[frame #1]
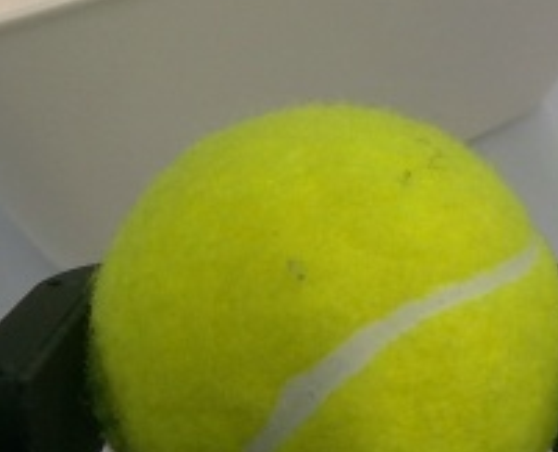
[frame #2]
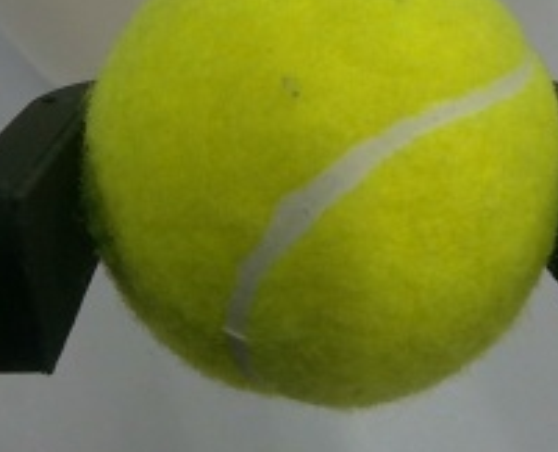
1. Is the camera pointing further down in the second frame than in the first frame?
yes
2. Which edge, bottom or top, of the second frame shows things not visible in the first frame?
bottom
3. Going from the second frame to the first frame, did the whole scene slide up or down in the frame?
down
